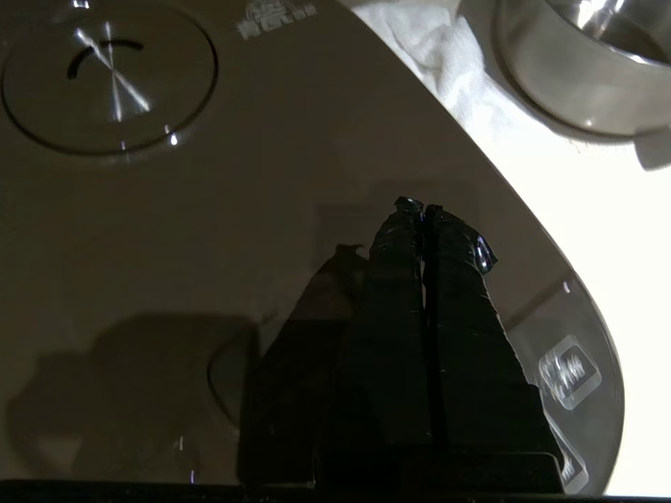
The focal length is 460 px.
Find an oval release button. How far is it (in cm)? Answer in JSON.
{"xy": [233, 374], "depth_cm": 16.1}
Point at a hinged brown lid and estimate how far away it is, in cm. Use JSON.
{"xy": [221, 230], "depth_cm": 18.0}
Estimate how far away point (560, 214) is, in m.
0.45
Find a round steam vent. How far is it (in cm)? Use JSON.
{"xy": [107, 77], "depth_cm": 20.1}
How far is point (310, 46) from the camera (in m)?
0.22
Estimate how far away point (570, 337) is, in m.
0.18
